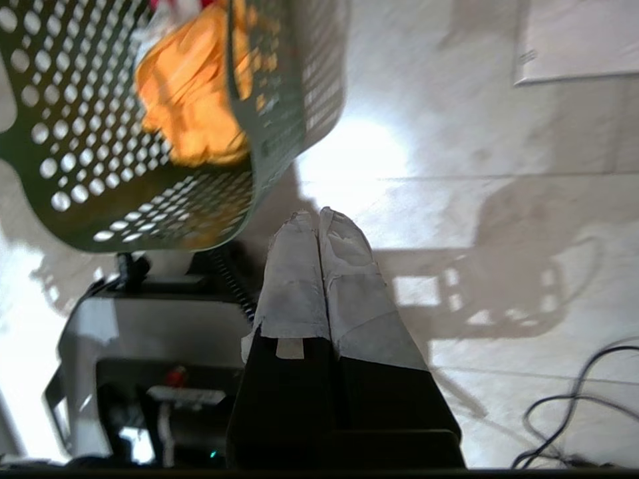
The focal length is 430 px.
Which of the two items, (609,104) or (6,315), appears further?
(6,315)

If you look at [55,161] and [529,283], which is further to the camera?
[529,283]

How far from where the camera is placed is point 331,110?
2.164 ft

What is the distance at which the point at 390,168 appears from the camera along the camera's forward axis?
66.8 centimetres

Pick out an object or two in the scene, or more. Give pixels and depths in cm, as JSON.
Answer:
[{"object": "basket", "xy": [86, 153], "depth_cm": 53.1}]

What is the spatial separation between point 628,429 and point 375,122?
642mm

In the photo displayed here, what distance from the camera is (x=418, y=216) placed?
683 millimetres

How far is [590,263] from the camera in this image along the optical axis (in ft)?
2.159

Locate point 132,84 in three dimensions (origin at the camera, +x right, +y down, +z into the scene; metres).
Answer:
(-0.273, -0.228, 0.605)

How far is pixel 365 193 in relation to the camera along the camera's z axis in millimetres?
688

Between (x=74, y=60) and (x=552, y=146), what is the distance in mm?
645

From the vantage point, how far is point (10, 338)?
0.930 metres

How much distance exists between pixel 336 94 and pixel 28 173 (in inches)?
16.91

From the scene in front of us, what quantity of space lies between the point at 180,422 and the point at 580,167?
0.655 m

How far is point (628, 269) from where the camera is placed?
653 millimetres

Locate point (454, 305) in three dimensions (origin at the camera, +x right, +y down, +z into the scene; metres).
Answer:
(0.218, 0.106, 0.717)

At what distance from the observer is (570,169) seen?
0.625 metres
